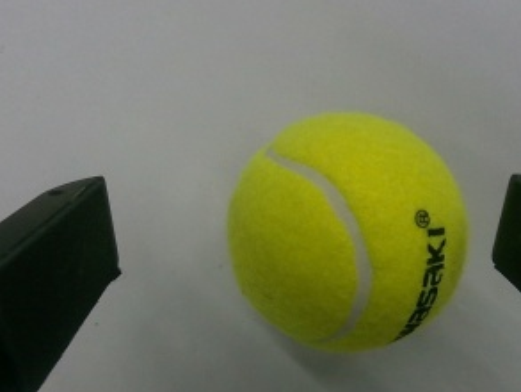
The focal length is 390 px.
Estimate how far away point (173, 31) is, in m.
0.179
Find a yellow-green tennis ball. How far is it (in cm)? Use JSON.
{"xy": [347, 214], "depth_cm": 8.4}
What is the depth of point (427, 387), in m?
0.133
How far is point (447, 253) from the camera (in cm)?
8.9
